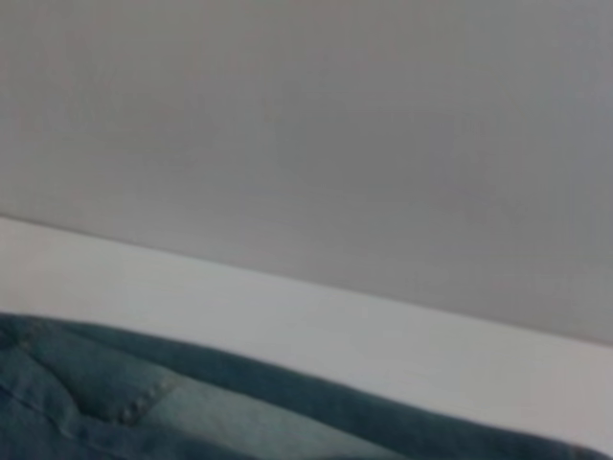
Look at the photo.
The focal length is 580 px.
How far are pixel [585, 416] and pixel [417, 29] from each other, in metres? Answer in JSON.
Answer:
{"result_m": 0.199}
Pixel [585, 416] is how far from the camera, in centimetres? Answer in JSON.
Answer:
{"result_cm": 27.7}
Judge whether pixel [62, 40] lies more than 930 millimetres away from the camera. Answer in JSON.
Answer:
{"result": false}
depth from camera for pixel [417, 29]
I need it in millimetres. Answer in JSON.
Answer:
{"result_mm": 273}
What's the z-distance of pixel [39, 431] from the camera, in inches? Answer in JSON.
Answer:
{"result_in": 11.1}
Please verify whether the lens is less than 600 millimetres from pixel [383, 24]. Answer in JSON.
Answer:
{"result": true}
